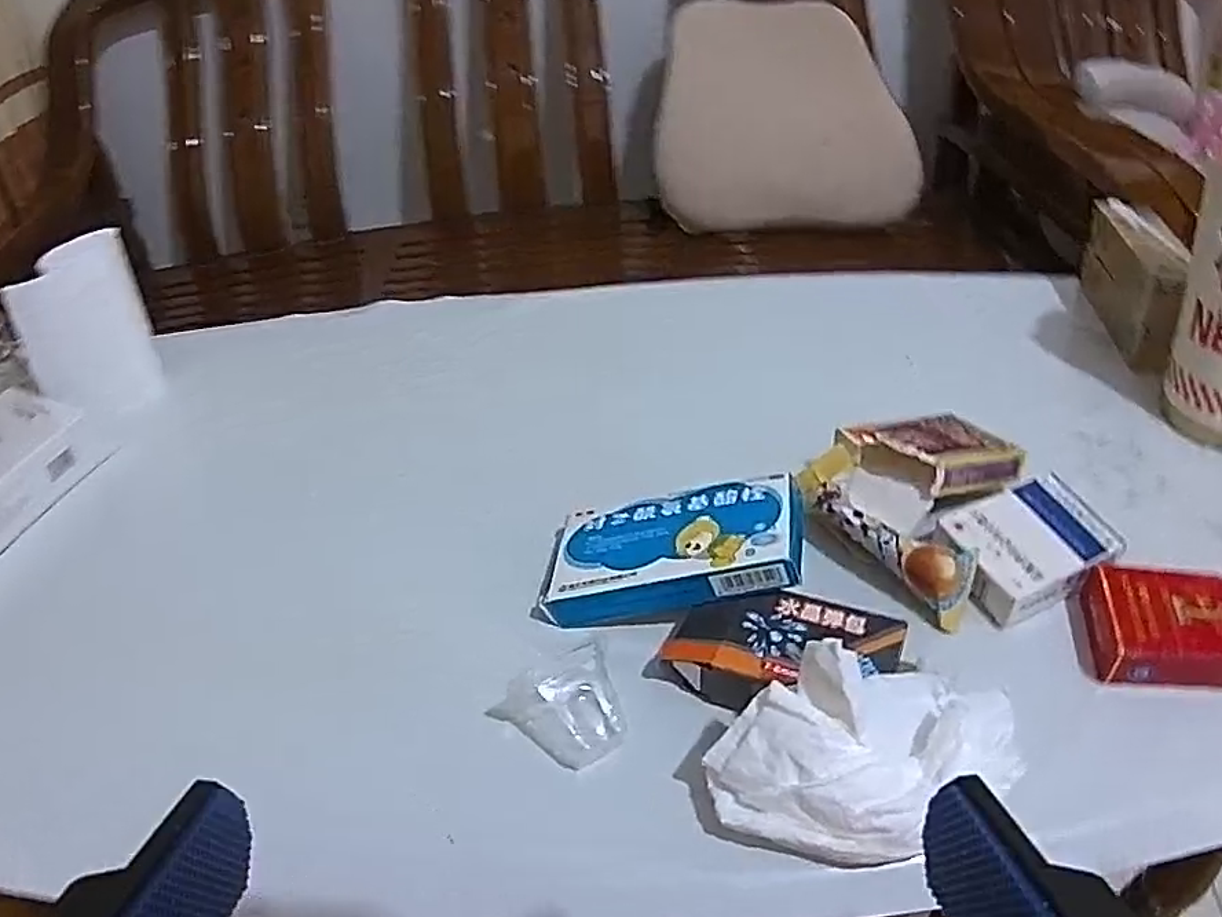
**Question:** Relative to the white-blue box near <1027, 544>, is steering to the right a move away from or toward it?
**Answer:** toward

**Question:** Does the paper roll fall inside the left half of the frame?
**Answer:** yes

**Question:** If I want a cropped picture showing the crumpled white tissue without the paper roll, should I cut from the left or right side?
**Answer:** left

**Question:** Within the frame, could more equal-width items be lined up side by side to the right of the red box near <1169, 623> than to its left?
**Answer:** no

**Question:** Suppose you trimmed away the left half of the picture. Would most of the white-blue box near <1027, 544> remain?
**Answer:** yes

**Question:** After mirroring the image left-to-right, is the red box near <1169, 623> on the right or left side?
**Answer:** left

